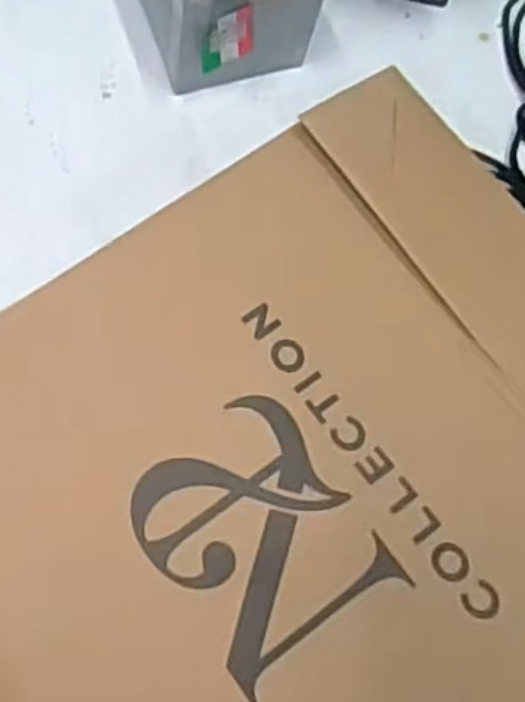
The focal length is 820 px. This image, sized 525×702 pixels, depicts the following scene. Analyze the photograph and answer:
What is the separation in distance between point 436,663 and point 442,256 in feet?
0.67

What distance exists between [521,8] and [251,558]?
45.8cm

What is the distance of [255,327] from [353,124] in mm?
132

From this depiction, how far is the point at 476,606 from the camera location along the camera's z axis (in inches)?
16.21

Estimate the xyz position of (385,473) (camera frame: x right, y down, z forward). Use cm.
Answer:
(5.8, 6.0, 42.3)

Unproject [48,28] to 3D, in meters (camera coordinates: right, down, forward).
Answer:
(-0.154, -0.232, 0.562)

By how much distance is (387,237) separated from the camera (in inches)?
17.97

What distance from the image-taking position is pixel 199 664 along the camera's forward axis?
0.39 meters

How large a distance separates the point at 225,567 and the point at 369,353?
5.20 inches

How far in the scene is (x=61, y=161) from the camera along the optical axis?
0.53 m

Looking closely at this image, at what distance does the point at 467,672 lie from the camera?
404mm

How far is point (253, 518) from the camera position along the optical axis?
0.41 m

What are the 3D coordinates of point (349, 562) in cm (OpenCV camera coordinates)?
(3.9, 10.1, 40.8)

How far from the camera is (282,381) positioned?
0.43 m

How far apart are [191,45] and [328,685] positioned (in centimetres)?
37.5

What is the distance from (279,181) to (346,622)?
0.764 ft

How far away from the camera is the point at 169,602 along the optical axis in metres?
0.39

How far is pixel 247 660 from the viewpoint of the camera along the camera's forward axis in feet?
1.27
